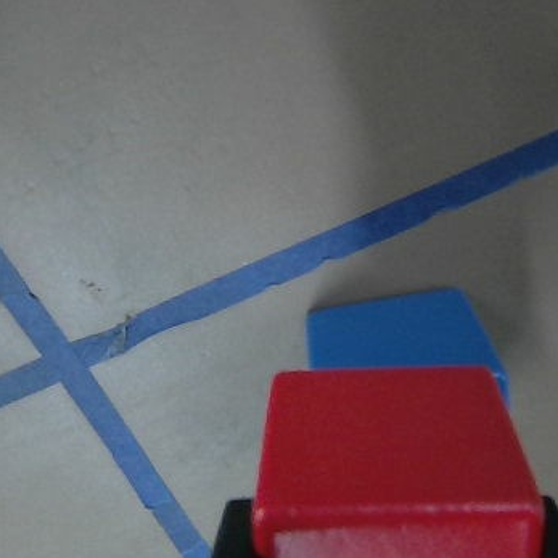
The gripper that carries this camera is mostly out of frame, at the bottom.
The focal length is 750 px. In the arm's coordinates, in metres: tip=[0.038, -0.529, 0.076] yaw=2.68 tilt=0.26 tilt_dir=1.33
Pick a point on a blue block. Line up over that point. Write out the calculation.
Blue block: pixel (420, 328)
Where the gripper would land: (387, 537)
Error right in the image ≈ 0.017 m
Error up in the image ≈ 0.021 m
Image right, in the arm's axes = (cos(yaw), sin(yaw)) = (cos(2.68), sin(2.68)) = (-0.895, 0.445)
Image up, in the arm's axes = (-sin(yaw), cos(yaw)) = (-0.445, -0.895)
Move = error right × image right + error up × image up = 0.017 × (-0.895, 0.445) + 0.021 × (-0.445, -0.895) = (-0.025, -0.011) m
Target = tip + move = (0.038, -0.529) + (-0.025, -0.011) = (0.013, -0.540) m
Distance to move = √((-0.025)² + (-0.011)²) = 0.027 m
Lined up already (within 0.02 m)? 0.027 ≥ 0.02, so no
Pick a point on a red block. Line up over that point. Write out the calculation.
Red block: pixel (399, 516)
Where the gripper would land: (387, 537)
Error right in the image ≈ 0.000 m
Error up in the image ≈ 0.022 m
Image right, in the arm's axes = (cos(yaw), sin(yaw)) = (cos(2.68), sin(2.68)) = (-0.895, 0.445)
Image up, in the arm's axes = (-sin(yaw), cos(yaw)) = (-0.445, -0.895)
Move = error right × image right + error up × image up = 0.000 × (-0.895, 0.445) + 0.022 × (-0.445, -0.895) = (-0.010, -0.020) m
Target = tip + move = (0.038, -0.529) + (-0.010, -0.020) = (0.028, -0.549) m
Distance to move = √((-0.010)² + (-0.020)²) = 0.022 m
Lined up already (within 0.02 m)? 0.022 ≥ 0.02, so no
